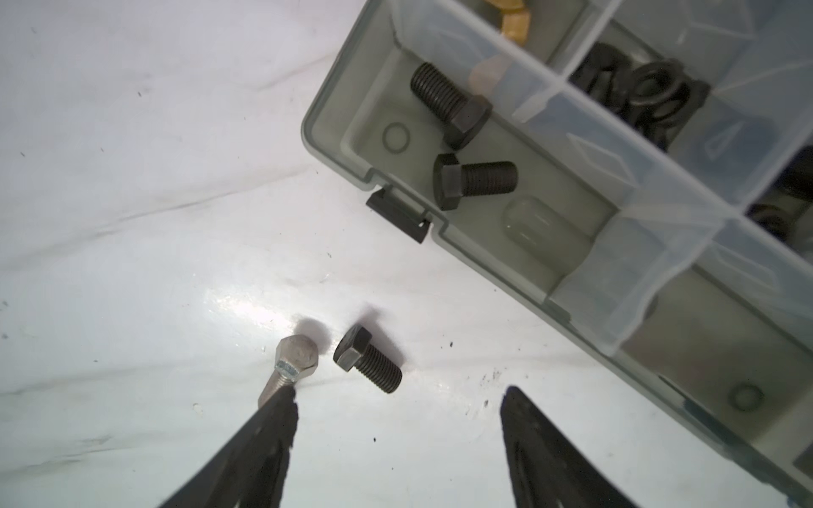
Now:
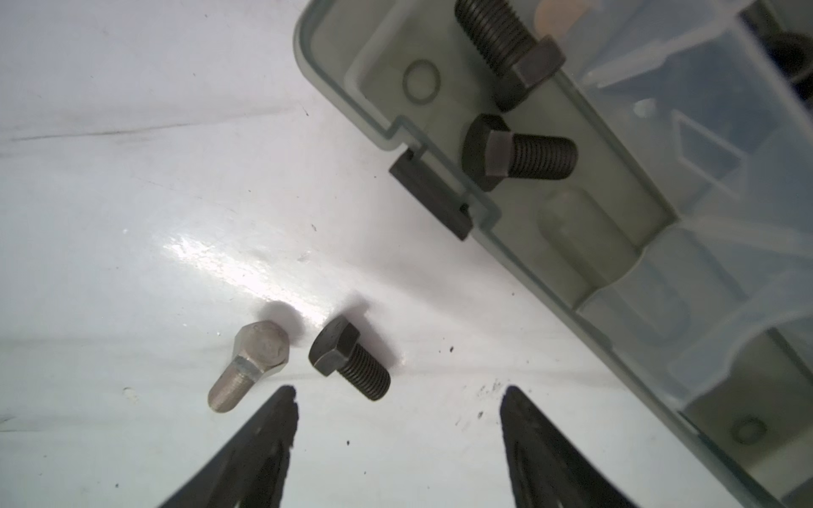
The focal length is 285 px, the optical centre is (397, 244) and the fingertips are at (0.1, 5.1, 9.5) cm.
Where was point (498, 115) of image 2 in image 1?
[452, 153]
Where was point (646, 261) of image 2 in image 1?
[600, 247]
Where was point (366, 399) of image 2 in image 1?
[382, 394]
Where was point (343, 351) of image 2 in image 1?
[358, 349]
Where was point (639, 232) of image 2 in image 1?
[590, 225]
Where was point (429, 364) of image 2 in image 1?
[434, 359]
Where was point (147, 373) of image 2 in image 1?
[211, 389]
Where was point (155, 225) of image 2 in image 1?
[214, 268]
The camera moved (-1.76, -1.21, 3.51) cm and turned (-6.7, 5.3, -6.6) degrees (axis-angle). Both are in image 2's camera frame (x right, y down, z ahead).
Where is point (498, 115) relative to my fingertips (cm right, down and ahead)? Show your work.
Same point in image 1: (452, 153)
Lens distortion: small
Corrected for the turn = (452, 153) rotated by (6.7, -5.3, 6.6) degrees = (439, 122)
Shift in x = 439 − 498 = -59 px
Pixels from centre = 439 − 397 = 42 px
Depth = (focal length × move right − pixels from centre × move ahead) / shift = (285 × (-1.76) − 42 × 3.51) / (-59) = (-501.6 − 147.42) / (-59) = -649.02 / (-59) = 11.0 cm
Right of the camera ≈ 3.9 cm
Down from the camera ≈ -4.6 cm
From the fingertips = (right, down, depth) − fingertips = (3.9, -4.6, 11.0) − (0.1, 5.1, 9.5) = (3.8, -9.7, 1.5) cm
Between the fingers? no
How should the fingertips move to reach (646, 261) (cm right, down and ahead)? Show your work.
Same point in image 1: (600, 247)
Lens distortion: small
Corrected for the turn = (600, 247) rotated by (6.7, -5.3, 6.6) degrees = (563, 235)
Shift in x = 563 − 646 = -83 px
Pixels from centre = 563 − 397 = 166 px
Depth = (focal length × move right − pixels from centre × move ahead) / shift = (285 × (-1.76) − 166 × 3.51) / (-83) = (-501.6 − 582.66) / (-83) = -1084.26 / (-83) = 13.1 cm
Right of the camera = (x − centre x) × depth / focal length = (646 − 397) × 13.1 / 285 = 11.4 cm
Down from the camera = (y − centre y) × depth / focal length = (261 − 244) × 13.1 / 285 = 0.8 cm
From the fingertips = (right, down, depth) − fingertips = (11.4, 0.8, 13.1) − (0.1, 5.1, 9.5) = (11.3, -4.3, 3.6) cm
Between the fingers? no
